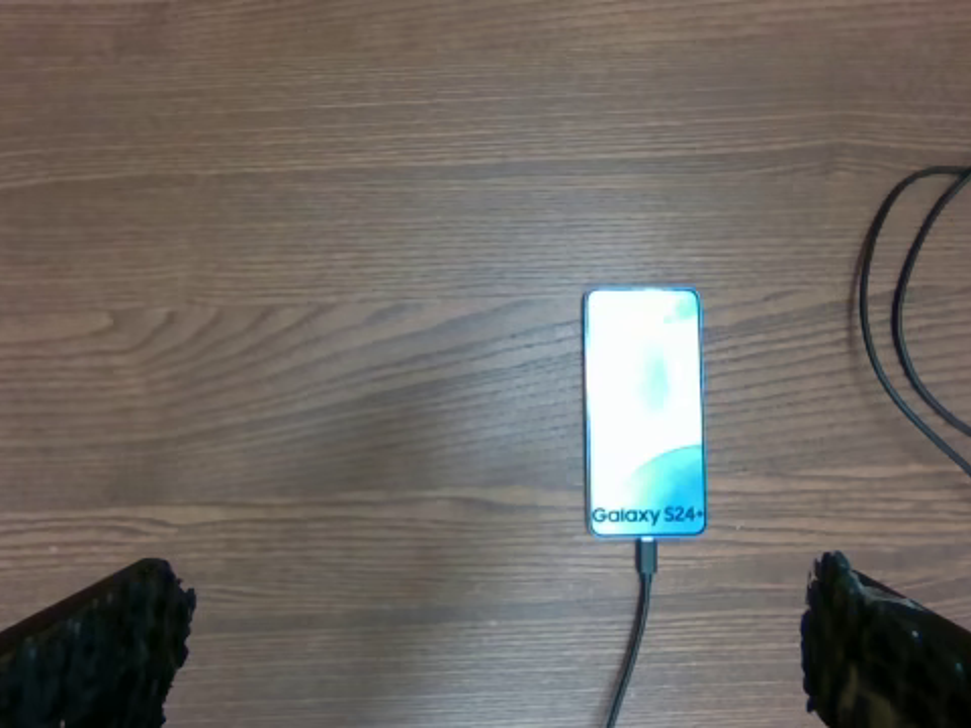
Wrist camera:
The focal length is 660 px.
**length the phone seen at (642, 413) please
In cm, please. Round it. Digits only.**
16

**For my lab report, what is the width of the phone seen at (642, 413)? In cm, please. Round it. Digits only.**
7

